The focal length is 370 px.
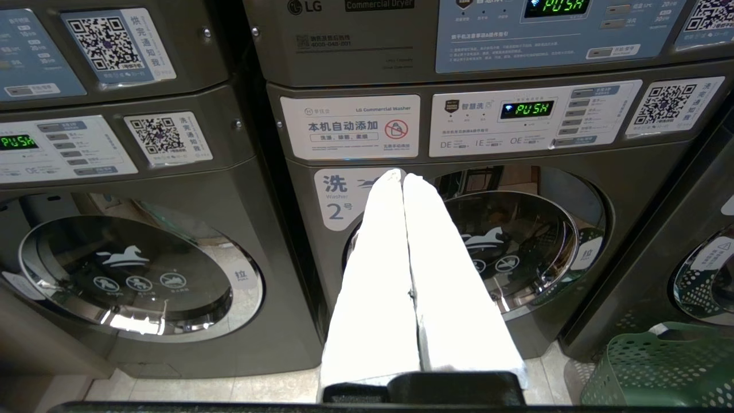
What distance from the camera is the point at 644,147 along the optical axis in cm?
59.2

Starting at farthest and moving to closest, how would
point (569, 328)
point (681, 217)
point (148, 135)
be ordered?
1. point (569, 328)
2. point (681, 217)
3. point (148, 135)

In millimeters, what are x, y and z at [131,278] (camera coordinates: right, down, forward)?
(-518, 146, 827)

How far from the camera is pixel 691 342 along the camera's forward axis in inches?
37.03

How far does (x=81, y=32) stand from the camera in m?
0.438

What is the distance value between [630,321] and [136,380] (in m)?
1.513

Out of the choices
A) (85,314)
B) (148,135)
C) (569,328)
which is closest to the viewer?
(148,135)

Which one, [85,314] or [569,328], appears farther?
[569,328]

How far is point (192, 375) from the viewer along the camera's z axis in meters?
1.209

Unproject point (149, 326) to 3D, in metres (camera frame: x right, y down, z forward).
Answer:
(-0.548, 0.289, 0.950)

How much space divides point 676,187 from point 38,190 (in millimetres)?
1114

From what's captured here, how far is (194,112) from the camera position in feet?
1.739

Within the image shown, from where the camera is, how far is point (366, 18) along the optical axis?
431 mm

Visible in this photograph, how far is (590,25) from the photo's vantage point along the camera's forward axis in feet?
1.438

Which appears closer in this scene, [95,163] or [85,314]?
[95,163]

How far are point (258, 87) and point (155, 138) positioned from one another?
168 mm

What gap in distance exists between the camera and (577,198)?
67.6 centimetres

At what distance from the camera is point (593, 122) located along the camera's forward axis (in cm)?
54.3

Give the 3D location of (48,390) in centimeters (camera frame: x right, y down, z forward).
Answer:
(-102.7, 57.6, 121.4)

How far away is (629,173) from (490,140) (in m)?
0.275

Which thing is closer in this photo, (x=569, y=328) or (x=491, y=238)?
(x=491, y=238)

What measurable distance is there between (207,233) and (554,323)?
91.9cm

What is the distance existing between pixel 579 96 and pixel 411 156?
0.792 feet
